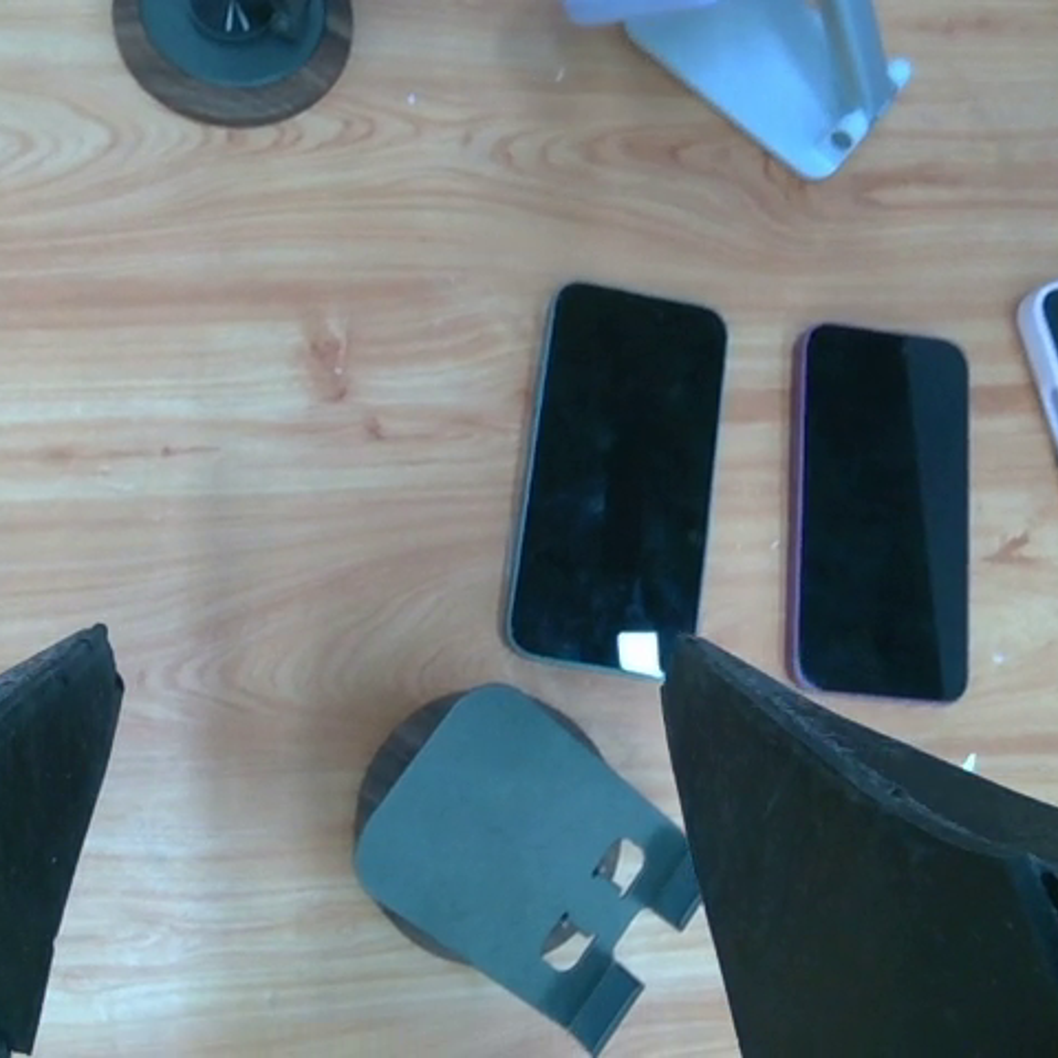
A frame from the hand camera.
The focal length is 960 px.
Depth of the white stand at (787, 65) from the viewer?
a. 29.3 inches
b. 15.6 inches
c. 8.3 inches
b
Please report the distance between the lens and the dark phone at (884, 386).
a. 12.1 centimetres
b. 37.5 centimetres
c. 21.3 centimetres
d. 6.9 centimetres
b
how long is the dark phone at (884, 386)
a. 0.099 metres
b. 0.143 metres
b
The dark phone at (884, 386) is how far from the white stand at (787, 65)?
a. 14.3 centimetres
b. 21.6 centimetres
a
